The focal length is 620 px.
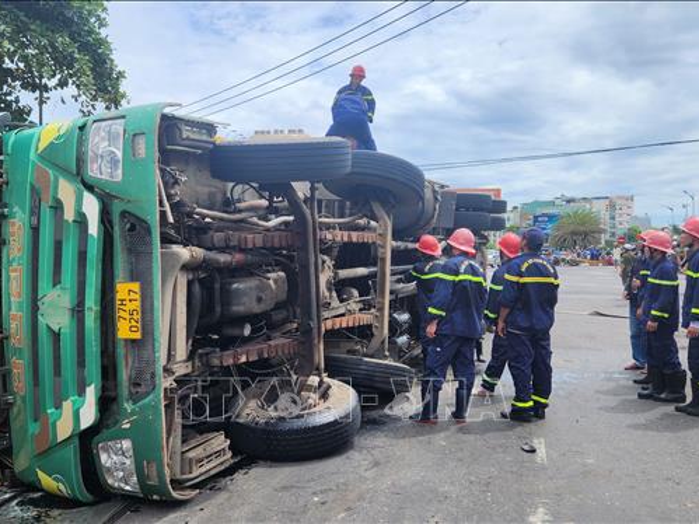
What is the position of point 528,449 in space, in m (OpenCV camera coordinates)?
(1.18, 1.23, 4.11)

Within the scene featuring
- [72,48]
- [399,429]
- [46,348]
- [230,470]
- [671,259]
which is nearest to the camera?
[46,348]

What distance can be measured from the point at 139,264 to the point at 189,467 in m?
1.09

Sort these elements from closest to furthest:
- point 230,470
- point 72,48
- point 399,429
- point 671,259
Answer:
point 230,470
point 399,429
point 671,259
point 72,48

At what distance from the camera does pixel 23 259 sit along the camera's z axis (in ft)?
10.4

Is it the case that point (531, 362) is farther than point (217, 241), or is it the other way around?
point (531, 362)

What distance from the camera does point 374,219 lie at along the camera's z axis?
539 centimetres

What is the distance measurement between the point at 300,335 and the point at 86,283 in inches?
57.7

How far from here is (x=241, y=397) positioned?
377 centimetres

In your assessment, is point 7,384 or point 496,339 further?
point 496,339

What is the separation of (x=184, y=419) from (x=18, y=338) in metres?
0.98

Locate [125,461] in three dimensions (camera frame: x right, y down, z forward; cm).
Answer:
(-109, 97, 300)

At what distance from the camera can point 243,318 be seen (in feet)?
12.7

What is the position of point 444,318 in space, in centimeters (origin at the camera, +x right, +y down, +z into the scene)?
(74, 44, 486)

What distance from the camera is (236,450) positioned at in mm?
3780

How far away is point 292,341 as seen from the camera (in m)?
3.98

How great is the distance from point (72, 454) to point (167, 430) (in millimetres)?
500

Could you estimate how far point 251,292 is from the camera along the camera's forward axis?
367cm

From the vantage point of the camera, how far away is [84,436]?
3104 millimetres

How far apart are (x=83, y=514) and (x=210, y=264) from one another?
1.43 meters

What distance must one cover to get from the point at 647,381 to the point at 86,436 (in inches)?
200

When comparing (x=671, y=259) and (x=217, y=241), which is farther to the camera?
(x=671, y=259)

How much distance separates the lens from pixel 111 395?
3.06m
